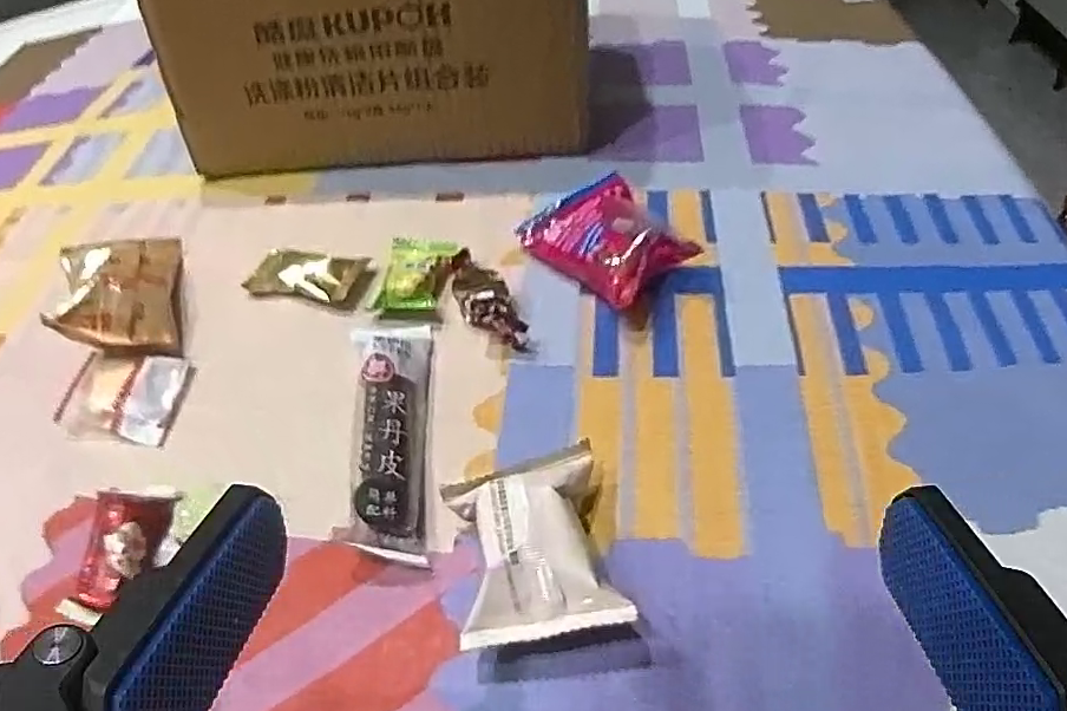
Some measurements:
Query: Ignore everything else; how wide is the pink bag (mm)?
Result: 42 mm
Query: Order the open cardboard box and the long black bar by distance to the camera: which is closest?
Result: the long black bar
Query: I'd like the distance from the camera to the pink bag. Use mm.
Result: 294 mm
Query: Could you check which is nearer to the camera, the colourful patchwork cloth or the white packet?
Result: the white packet
